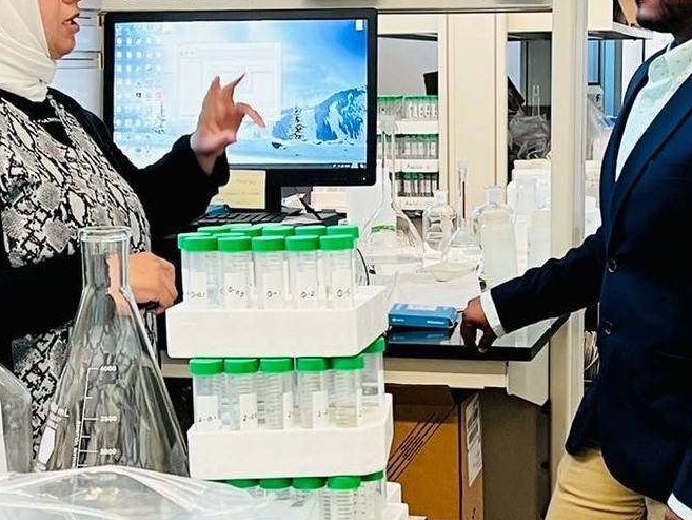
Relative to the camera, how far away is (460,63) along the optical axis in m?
5.43

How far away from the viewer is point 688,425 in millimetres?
2238

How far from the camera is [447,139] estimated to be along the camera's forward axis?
5.45m

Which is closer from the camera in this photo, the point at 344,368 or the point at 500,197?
the point at 344,368

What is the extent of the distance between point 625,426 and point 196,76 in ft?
4.86

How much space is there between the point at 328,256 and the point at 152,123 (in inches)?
75.4

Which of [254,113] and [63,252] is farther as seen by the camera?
[254,113]

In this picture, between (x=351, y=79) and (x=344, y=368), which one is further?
(x=351, y=79)

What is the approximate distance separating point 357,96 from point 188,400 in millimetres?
938

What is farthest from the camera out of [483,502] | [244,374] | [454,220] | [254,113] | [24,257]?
[454,220]

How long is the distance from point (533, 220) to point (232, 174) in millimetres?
780

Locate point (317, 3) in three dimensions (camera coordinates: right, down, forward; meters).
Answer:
(-0.06, -0.58, 3.42)

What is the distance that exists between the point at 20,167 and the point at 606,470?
1.04 metres

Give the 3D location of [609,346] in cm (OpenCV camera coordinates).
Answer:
(42, 14, 236)

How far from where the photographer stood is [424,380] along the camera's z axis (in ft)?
9.08

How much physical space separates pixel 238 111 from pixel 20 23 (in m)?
0.51

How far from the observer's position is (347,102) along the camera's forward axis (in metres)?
3.36

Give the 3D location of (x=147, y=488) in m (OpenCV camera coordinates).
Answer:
(-0.20, 0.24, 1.53)

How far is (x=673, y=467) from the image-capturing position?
225 cm

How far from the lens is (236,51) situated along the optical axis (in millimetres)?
3382

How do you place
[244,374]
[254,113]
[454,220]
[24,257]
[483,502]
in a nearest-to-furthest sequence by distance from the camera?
1. [244,374]
2. [24,257]
3. [254,113]
4. [483,502]
5. [454,220]

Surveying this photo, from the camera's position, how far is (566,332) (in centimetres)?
308

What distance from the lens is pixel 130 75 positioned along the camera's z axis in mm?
3413
